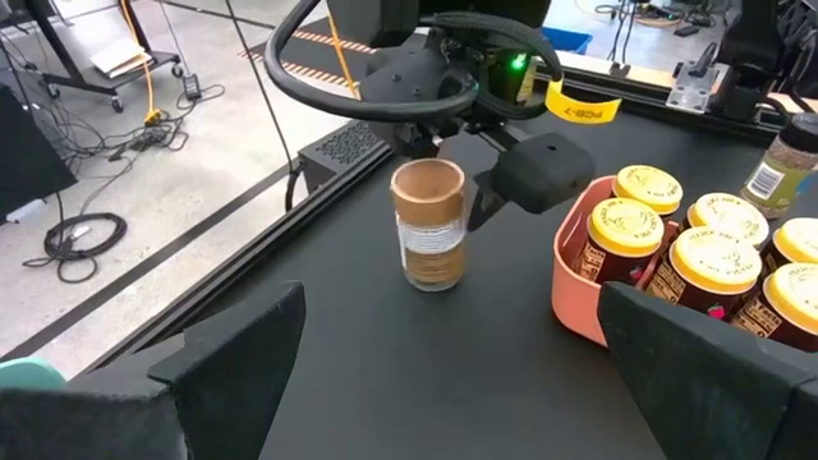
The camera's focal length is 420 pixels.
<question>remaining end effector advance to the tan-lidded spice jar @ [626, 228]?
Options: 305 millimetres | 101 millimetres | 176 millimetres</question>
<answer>176 millimetres</answer>
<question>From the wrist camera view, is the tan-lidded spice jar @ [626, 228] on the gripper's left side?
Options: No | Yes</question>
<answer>No</answer>
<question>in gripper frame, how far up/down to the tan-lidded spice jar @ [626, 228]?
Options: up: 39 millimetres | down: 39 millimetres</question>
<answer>down: 39 millimetres</answer>
